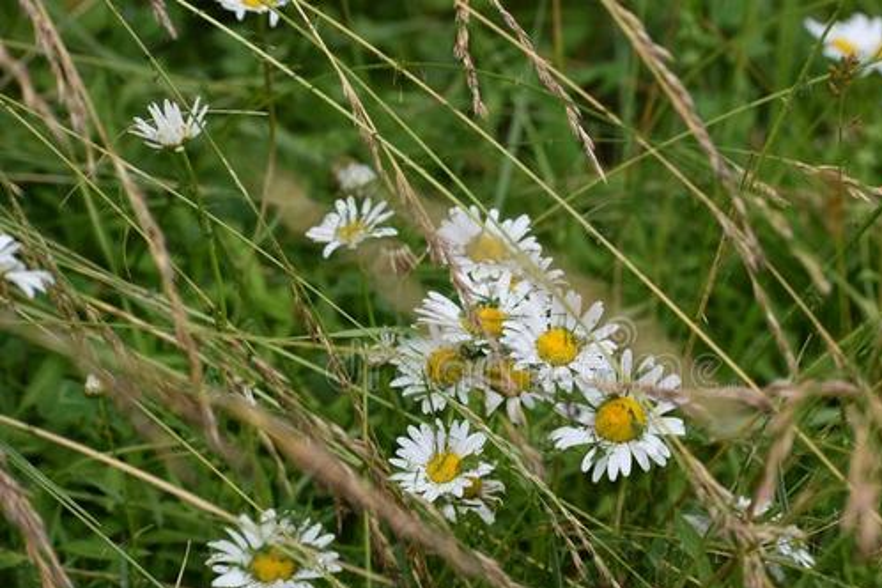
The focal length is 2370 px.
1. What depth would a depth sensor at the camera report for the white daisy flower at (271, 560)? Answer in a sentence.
The white daisy flower at (271, 560) sits 77.9 centimeters from the camera.
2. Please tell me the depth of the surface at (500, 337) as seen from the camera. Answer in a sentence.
The surface at (500, 337) has a depth from the camera of 79.7 centimeters.
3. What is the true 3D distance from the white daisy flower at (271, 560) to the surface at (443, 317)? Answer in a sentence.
The vector from the white daisy flower at (271, 560) to the surface at (443, 317) has a length of 9.8 centimeters.
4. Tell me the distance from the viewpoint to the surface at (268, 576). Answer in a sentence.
The camera sees the surface at (268, 576) at a depth of 77.8 centimeters.
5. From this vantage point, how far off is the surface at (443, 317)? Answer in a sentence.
The image puts the surface at (443, 317) at a depth of 79.0 centimeters.
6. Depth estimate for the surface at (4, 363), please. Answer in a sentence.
Seen from the camera, the surface at (4, 363) lies at a depth of 94.3 centimeters.
